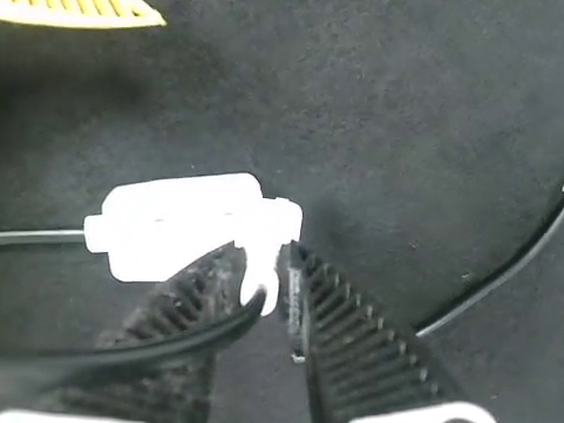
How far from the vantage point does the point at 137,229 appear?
0.15 meters

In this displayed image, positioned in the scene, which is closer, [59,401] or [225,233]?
[59,401]

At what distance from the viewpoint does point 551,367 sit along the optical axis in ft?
0.72

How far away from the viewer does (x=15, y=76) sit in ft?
0.55

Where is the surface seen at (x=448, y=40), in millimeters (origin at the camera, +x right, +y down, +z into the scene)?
(58, -59, 182)

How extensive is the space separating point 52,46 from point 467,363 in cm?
19.1

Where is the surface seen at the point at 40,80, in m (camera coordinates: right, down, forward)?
(-0.077, -0.042, 0.170)

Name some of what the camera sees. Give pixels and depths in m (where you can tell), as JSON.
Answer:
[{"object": "white connector", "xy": [185, 224], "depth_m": 0.150}, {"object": "black cable", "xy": [106, 360]}]

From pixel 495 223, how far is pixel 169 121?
12.6cm

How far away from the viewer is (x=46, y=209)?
18.0 centimetres

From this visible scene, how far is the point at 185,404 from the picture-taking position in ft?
0.29

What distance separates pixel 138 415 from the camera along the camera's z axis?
83 mm

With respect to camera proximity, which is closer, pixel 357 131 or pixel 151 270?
pixel 151 270

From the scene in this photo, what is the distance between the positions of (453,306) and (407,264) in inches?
1.02

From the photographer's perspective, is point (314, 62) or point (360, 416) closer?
point (360, 416)

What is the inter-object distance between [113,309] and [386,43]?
13.3 centimetres

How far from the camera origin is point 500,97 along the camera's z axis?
0.19m

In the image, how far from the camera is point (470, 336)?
21.2 centimetres
